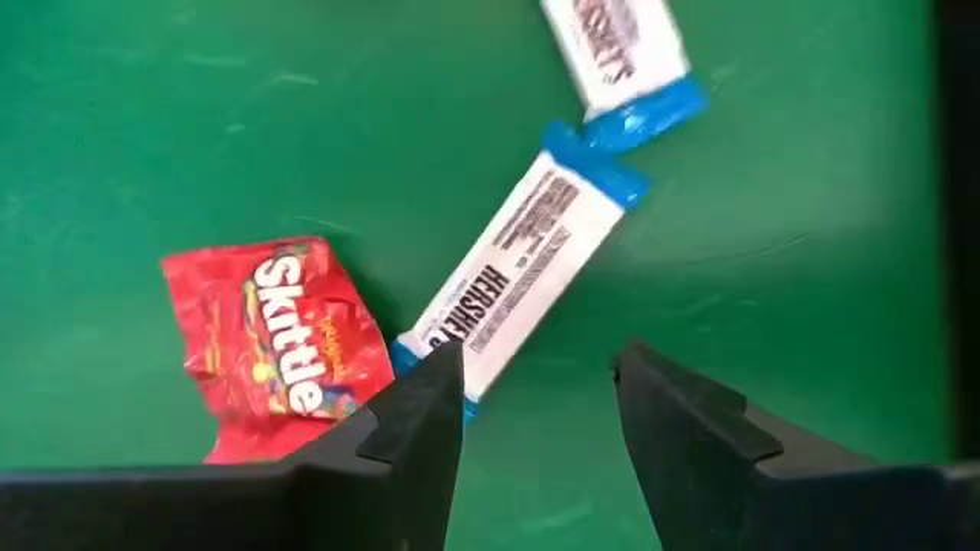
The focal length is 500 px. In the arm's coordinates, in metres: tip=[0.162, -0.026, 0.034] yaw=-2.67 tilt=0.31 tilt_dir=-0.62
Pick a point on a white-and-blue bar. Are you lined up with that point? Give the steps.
White-and-blue bar: at (521, 253)
Spot straight below the gripper: (552, 325)
Gap right in the image: about -0.009 m
Gap up in the image: about 0.022 m
Image right, in the arm's axes = (cos(yaw), sin(yaw)) = (cos(-2.67), sin(-2.67)) = (-0.891, -0.454)
Image up, in the arm's axes = (-sin(yaw), cos(yaw)) = (0.454, -0.891)
Move = gap right * image right + gap up * image up = -0.009 * (-0.891, -0.454) + 0.022 * (0.454, -0.891) = (0.018, -0.016) m
Target = tip + move = (0.162, -0.026) + (0.018, -0.016) = (0.180, -0.042) m
Distance to move = sqrt(0.018^2 + (-0.016)^2) = 0.024 m
Lined up (within 0.02 m)? 0.024 >= 0.02, so no
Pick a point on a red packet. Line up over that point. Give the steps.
Red packet: at (277, 345)
Spot straight below the gripper: (552, 325)
Gap right in the image: about -0.081 m
Gap up in the image: about -0.006 m
Image right, in the arm's axes = (cos(yaw), sin(yaw)) = (cos(-2.67), sin(-2.67)) = (-0.891, -0.454)
Image up, in the arm's axes = (-sin(yaw), cos(yaw)) = (0.454, -0.891)
Move = gap right * image right + gap up * image up = -0.081 * (-0.891, -0.454) + (-0.006) * (0.454, -0.891) = (0.069, 0.042) m
Target = tip + move = (0.162, -0.026) + (0.069, 0.042) = (0.231, 0.016) m
Distance to move = sqrt(0.069^2 + 0.042^2) = 0.081 m
Lined up before moving (within 0.02 m)? 0.081 >= 0.02, so no
